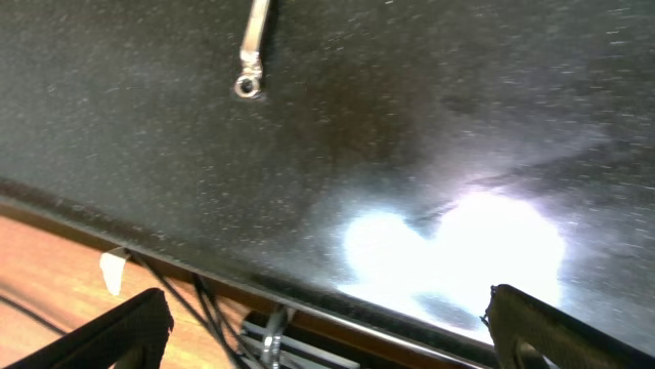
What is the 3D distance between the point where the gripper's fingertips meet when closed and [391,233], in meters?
0.156

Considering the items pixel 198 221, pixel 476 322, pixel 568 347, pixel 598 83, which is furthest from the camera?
pixel 198 221

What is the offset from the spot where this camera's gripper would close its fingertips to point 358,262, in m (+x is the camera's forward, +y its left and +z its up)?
(0.155, -0.029, -0.023)

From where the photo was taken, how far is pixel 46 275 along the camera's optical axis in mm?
328

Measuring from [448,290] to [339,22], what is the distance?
0.685ft

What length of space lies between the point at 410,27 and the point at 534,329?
0.690 feet

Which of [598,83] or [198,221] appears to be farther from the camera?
[198,221]

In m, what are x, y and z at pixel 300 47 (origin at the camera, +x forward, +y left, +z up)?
(0.247, 0.015, 0.103)

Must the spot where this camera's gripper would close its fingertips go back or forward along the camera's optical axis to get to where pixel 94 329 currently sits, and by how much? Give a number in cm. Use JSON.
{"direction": "back", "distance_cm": 2.3}

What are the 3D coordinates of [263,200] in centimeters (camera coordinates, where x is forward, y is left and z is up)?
(26.5, 4.5, -1.2)

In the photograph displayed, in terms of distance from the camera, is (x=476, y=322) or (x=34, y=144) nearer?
(x=476, y=322)

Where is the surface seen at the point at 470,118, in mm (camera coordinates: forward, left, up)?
(225, -102, 46)

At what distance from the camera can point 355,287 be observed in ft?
0.830

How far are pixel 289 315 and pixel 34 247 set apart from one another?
0.891 ft

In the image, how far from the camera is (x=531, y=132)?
0.216 m

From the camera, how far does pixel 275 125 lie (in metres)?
0.257

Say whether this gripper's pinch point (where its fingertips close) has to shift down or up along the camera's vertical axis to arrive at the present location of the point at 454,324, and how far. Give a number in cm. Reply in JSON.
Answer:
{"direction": "down", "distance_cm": 6.4}

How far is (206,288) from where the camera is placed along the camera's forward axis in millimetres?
284

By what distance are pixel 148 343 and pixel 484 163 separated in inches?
8.50

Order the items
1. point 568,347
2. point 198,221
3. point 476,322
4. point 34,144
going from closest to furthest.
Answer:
point 568,347
point 476,322
point 198,221
point 34,144

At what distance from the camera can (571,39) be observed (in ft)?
0.682

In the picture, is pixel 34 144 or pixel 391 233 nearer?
pixel 391 233

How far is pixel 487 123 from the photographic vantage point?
0.223 m

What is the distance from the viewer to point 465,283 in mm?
234

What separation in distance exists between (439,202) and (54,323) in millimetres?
386

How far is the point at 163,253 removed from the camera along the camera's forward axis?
28.7 cm

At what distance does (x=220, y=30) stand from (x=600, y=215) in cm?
29.9
